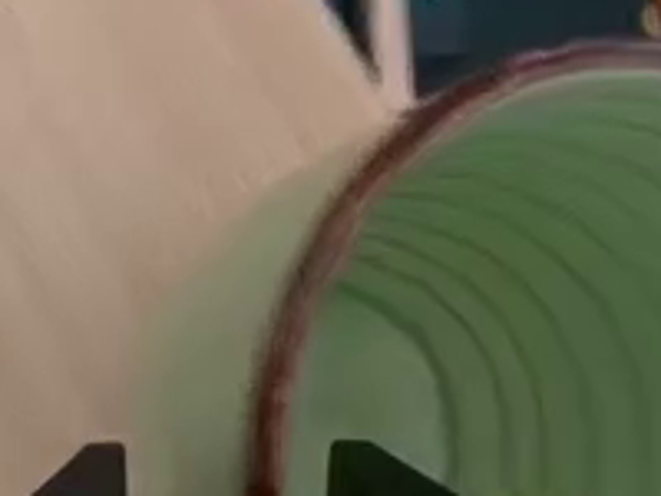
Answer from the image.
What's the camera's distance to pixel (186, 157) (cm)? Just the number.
21.6
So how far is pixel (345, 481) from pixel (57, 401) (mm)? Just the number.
114
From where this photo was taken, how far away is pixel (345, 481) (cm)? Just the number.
9.9
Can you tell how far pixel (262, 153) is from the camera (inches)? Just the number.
8.8
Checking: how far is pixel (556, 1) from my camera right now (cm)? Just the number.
136.6
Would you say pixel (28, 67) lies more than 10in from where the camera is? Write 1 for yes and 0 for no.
0
